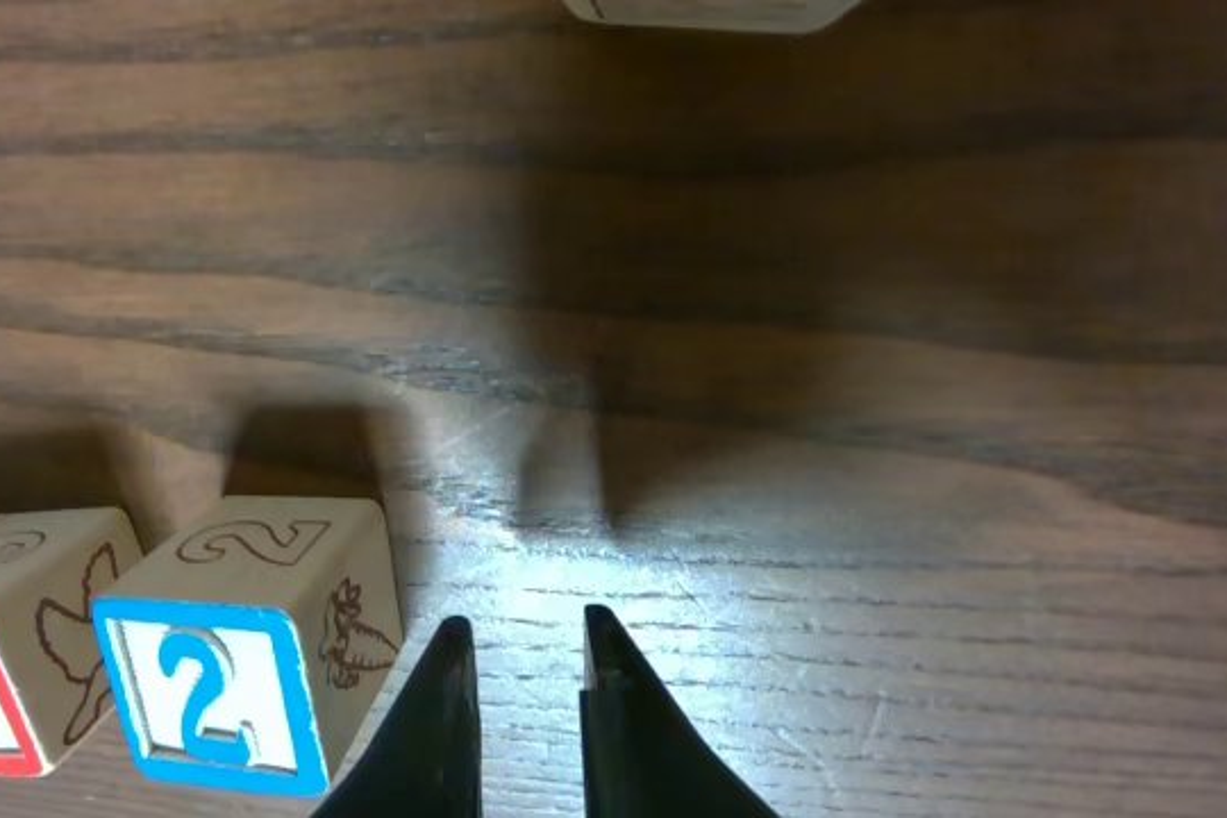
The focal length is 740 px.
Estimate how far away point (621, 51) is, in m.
0.088
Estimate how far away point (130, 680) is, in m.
0.096
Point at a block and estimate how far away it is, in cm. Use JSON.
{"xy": [251, 637], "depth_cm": 9.0}
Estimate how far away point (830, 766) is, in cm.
11.4
